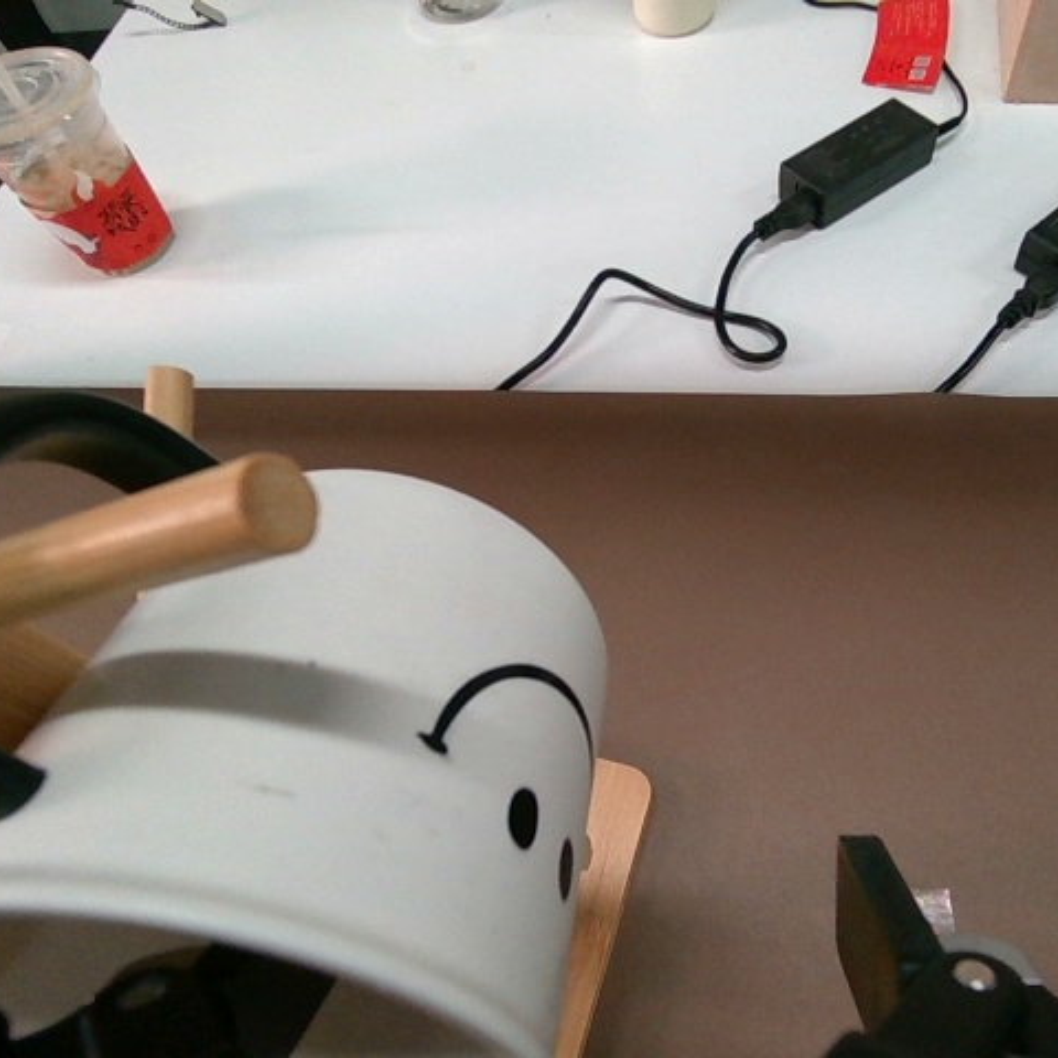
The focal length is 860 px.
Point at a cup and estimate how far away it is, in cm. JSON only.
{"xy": [51, 142], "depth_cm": 53.4}
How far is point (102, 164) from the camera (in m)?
0.559
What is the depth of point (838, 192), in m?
0.558
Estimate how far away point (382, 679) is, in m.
0.117
